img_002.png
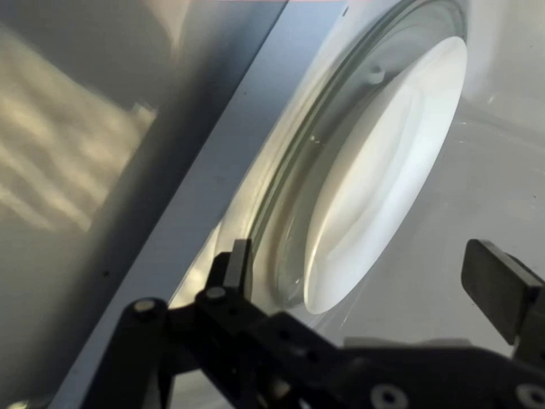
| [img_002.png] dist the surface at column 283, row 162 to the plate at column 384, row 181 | 145 mm. |
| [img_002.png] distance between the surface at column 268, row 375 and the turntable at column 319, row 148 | 118 mm. |
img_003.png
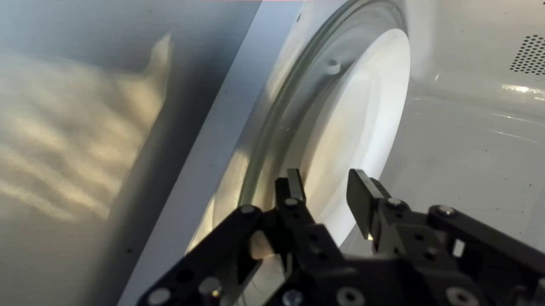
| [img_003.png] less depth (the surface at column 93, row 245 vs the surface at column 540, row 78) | The surface at column 93, row 245. |
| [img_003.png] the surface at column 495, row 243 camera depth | 98 mm. |
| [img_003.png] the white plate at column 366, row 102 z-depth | 247 mm. |
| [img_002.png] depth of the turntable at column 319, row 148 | 184 mm. |
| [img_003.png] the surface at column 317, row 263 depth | 83 mm. |
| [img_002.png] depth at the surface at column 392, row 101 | 196 mm. |
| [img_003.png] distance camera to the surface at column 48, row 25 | 104 mm. |
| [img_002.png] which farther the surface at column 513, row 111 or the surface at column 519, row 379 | The surface at column 513, row 111. |
